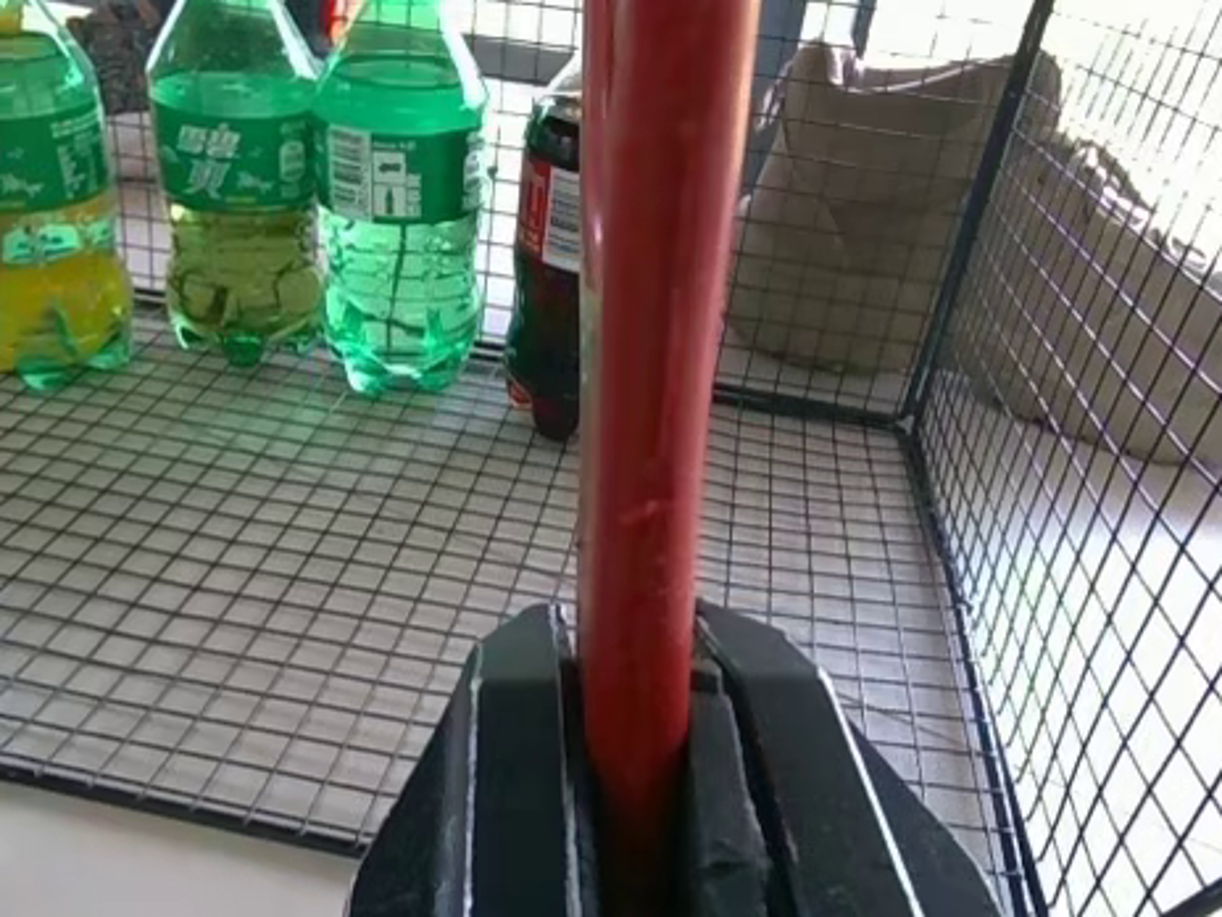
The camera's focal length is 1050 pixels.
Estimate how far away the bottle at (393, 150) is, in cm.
34.1
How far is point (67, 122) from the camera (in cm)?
32.7
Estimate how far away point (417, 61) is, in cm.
32.3
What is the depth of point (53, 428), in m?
0.347
